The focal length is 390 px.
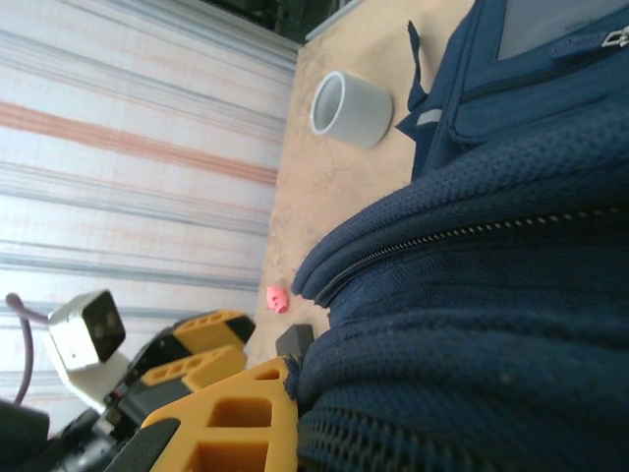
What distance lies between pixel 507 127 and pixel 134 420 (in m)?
0.316

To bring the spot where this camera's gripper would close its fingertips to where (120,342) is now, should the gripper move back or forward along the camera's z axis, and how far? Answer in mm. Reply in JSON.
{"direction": "forward", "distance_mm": 191}

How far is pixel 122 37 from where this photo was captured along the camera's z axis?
2.065ft

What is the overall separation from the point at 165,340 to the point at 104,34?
55.4cm

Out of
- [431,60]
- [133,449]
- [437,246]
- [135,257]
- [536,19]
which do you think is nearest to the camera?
[133,449]

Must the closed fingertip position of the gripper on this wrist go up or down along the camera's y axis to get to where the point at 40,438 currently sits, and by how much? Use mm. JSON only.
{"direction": "down", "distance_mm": 107}

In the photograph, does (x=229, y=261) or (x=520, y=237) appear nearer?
(x=520, y=237)

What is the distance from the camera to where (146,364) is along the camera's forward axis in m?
0.291

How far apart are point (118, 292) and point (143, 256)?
75 mm

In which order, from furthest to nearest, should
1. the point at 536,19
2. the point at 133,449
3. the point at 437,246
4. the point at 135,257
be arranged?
the point at 135,257 → the point at 536,19 → the point at 437,246 → the point at 133,449

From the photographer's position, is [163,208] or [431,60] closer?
[431,60]

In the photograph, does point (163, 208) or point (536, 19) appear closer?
point (536, 19)

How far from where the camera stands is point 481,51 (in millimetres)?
288

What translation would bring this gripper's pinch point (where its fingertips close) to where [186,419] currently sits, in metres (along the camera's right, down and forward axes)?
(-0.021, -0.003, -0.031)

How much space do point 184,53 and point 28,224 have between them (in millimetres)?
381

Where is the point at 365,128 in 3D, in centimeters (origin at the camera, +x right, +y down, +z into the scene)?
(6.1, -12.1, 44.4)

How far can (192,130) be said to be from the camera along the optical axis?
0.702m

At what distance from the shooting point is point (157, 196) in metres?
0.688

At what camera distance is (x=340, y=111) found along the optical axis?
1.372ft

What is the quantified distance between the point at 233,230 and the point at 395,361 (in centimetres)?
71.9

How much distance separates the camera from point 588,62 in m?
0.222

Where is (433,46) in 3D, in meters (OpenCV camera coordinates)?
(0.129, -0.199, 0.409)

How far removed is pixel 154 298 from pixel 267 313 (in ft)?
0.690

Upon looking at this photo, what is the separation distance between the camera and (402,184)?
1.384 ft

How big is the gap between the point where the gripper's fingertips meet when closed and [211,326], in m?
0.233

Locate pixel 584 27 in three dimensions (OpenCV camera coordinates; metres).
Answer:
(0.162, -0.123, 0.228)

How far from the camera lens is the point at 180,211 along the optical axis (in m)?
0.709
